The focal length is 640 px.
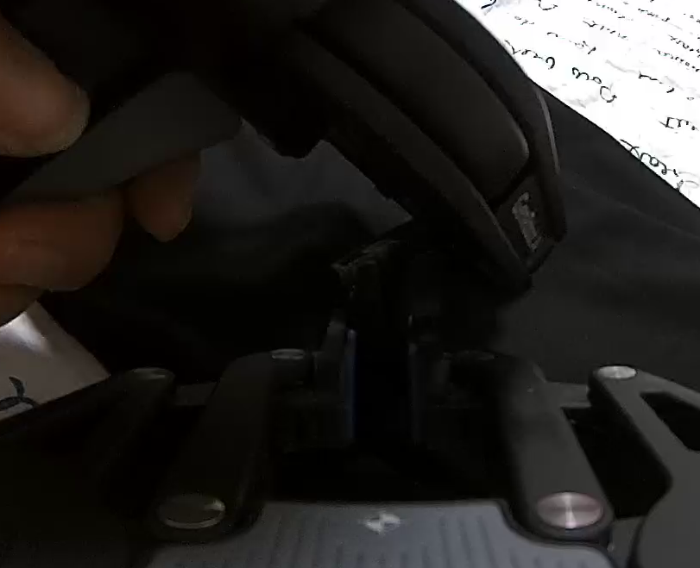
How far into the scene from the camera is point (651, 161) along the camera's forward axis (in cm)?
27.4

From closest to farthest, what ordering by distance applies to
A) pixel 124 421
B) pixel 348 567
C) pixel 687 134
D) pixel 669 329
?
pixel 348 567 → pixel 124 421 → pixel 669 329 → pixel 687 134

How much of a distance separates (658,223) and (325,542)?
19.3 cm

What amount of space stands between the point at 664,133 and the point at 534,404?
0.276 metres

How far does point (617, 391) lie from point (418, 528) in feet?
0.130

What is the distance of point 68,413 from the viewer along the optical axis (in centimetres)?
8.0

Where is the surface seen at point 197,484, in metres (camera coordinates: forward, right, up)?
(0.066, -0.016, -0.022)

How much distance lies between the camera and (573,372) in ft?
0.498

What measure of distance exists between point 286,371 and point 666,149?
0.263 meters

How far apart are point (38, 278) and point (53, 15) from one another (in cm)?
5.4

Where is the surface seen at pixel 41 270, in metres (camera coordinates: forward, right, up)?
(0.122, -0.063, 0.001)

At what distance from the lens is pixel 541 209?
5.01 inches

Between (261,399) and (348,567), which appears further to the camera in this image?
(261,399)

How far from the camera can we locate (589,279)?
0.180 meters

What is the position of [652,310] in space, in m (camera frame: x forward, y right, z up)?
(0.175, 0.088, -0.010)

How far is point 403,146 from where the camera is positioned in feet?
0.358

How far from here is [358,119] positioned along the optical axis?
0.107 meters

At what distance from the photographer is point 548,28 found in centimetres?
40.0

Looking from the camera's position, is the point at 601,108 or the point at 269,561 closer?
the point at 269,561

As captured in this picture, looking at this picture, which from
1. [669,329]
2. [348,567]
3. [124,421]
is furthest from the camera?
[669,329]

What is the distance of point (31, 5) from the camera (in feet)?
0.306

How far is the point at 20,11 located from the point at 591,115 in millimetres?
277

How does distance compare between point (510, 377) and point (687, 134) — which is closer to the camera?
point (510, 377)
